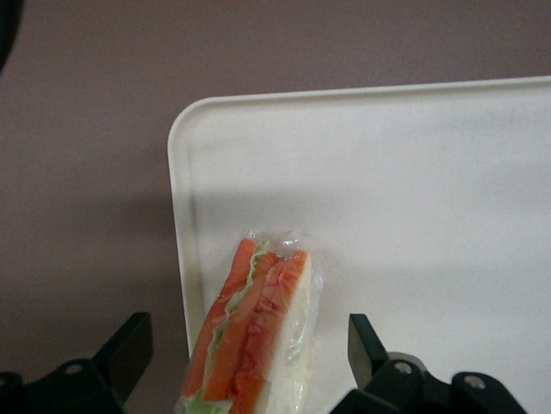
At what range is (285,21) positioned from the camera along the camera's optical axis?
8.82 inches

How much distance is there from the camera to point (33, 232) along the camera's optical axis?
0.851 feet

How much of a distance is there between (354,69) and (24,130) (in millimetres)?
244

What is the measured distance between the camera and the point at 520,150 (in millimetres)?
227

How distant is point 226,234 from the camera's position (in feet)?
0.81

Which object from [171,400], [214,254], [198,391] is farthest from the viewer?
[171,400]

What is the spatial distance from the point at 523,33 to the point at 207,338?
271mm

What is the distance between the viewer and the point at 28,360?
278 millimetres

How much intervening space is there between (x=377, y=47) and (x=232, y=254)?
17.6 cm

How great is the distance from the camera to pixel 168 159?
0.24 meters

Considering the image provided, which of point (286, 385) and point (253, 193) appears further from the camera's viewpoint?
point (253, 193)

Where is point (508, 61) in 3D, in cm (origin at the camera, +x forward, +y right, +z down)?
(21.9, 15.2, -9.9)

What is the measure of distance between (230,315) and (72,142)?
0.586ft

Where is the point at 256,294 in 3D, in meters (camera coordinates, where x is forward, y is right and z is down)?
(0.184, -0.012, 0.046)

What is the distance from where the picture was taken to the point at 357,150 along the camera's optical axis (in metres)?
0.23

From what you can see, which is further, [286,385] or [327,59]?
[327,59]

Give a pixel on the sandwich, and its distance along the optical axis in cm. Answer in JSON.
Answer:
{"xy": [258, 336], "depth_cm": 16.4}

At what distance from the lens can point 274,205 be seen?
24.2cm
